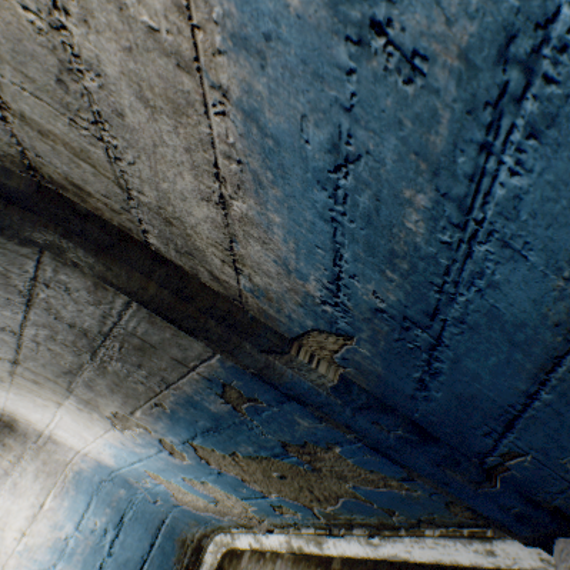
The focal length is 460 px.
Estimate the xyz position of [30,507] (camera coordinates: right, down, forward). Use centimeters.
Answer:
(-205, 178, 368)

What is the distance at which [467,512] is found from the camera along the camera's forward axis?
1963 millimetres

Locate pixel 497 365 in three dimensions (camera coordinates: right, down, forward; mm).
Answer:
(532, 198, 1180)

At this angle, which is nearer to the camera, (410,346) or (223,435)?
(410,346)

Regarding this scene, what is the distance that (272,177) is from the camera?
95cm

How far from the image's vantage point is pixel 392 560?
258 cm

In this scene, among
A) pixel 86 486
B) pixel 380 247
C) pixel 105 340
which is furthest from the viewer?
pixel 86 486

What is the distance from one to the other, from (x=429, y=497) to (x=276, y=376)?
1.01 metres

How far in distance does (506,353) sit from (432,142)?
2.00ft

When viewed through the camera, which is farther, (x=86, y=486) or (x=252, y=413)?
(x=86, y=486)

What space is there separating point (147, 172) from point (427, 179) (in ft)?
2.06

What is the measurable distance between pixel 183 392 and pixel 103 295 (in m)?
0.64

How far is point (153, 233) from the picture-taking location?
123cm

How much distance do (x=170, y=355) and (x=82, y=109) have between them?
1.04 metres

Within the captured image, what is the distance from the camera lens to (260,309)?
1337 mm

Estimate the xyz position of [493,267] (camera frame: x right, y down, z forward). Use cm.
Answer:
(42, -4, 95)

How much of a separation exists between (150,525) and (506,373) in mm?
3872

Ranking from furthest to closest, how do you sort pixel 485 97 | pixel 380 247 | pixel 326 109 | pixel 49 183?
pixel 49 183 > pixel 380 247 > pixel 326 109 > pixel 485 97

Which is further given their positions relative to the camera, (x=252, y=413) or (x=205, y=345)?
(x=252, y=413)

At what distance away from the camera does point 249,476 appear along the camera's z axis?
2644 mm

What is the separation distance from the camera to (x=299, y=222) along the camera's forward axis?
1024mm

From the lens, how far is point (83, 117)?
3.25 feet

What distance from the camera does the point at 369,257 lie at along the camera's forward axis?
1.04 metres
